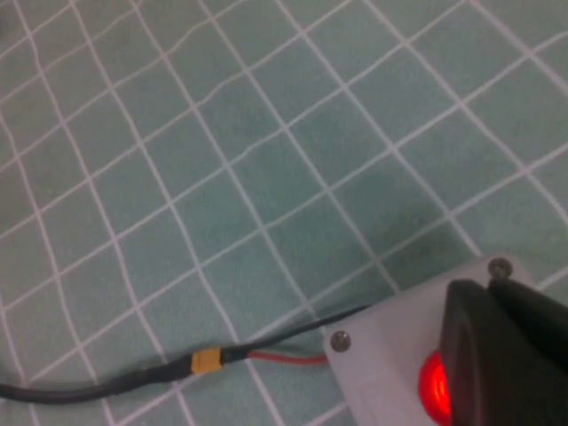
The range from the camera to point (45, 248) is 312 mm.
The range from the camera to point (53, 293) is 299 mm.
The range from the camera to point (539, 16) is 257 mm.
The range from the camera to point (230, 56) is 315 mm.
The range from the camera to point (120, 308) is 280 mm.
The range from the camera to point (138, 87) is 331 mm.
